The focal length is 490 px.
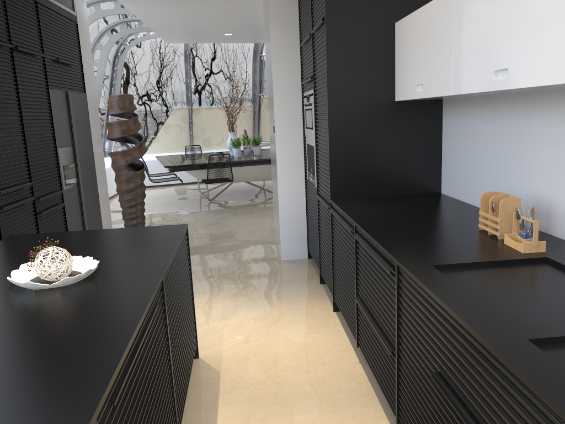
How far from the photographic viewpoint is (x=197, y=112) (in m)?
11.2

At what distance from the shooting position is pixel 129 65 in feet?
34.0

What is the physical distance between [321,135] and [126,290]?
2.35 metres

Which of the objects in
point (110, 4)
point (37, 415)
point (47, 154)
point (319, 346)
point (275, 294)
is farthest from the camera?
point (110, 4)

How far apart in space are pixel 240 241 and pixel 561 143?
4126mm

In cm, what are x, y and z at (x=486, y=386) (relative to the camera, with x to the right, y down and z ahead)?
(55, 46, 130)

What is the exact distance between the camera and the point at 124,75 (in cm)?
1044

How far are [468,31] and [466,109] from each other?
0.88 m

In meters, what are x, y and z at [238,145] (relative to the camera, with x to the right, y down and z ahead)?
(-0.80, -1.20, 8.85)

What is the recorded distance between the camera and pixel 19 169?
387cm

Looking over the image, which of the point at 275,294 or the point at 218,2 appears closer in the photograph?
the point at 275,294

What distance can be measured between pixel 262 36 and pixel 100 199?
15.6ft

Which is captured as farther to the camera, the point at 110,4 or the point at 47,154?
the point at 110,4

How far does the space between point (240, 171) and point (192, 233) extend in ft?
7.72

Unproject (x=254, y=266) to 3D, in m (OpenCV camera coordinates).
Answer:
(-0.28, 0.54, 4.85)

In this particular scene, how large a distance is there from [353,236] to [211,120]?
29.9 ft

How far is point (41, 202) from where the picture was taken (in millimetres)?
4213

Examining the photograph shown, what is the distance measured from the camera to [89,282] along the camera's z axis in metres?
1.91

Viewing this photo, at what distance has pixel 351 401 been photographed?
2524mm

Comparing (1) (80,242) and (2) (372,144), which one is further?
(2) (372,144)

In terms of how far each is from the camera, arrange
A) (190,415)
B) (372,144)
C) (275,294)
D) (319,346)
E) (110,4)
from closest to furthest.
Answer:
(190,415) < (319,346) < (372,144) < (275,294) < (110,4)

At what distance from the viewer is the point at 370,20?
329cm

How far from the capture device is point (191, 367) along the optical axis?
2709 mm
